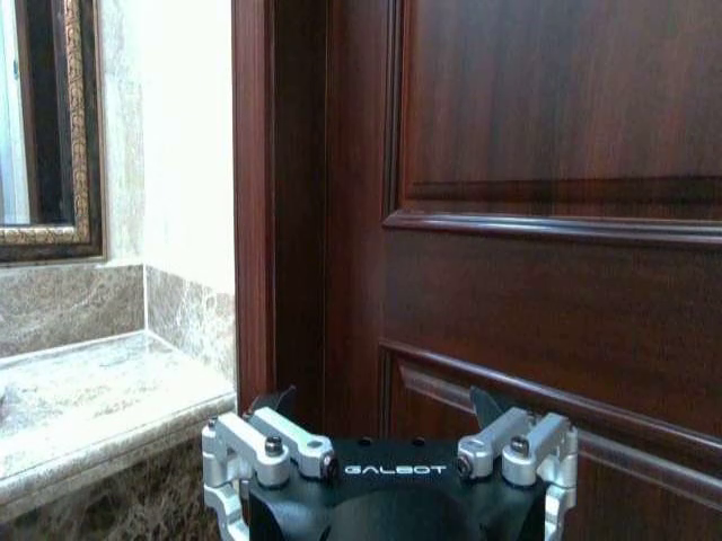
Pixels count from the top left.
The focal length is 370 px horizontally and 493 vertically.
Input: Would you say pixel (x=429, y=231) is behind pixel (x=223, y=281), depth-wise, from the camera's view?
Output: no
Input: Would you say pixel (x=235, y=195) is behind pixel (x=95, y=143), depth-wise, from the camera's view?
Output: no
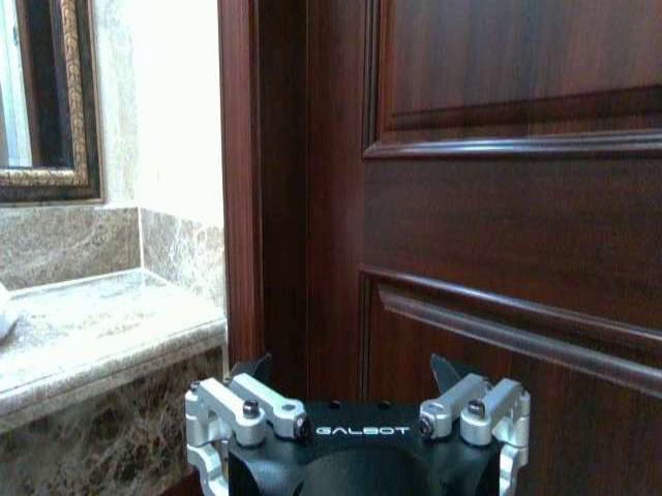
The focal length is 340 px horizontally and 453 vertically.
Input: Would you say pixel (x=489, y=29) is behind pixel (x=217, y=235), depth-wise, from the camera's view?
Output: no
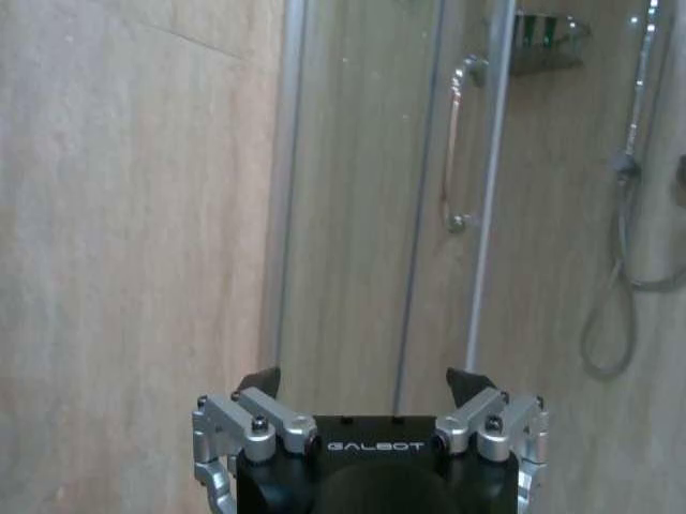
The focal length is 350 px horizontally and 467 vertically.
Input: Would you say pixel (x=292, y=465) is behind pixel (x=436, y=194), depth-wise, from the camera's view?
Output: no
